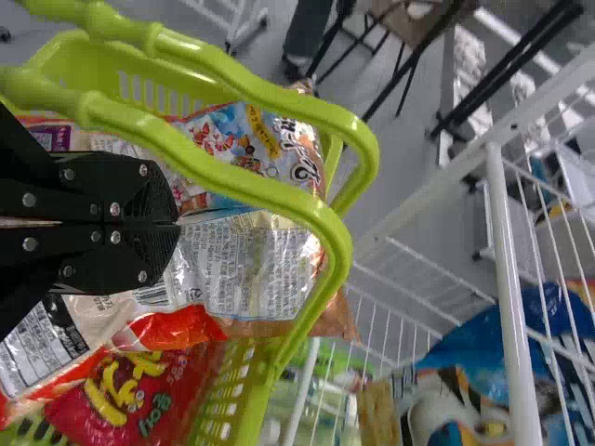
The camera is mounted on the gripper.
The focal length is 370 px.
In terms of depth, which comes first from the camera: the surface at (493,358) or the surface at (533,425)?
the surface at (533,425)
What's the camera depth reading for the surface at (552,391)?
around 0.296m
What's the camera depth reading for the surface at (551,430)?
around 0.284m
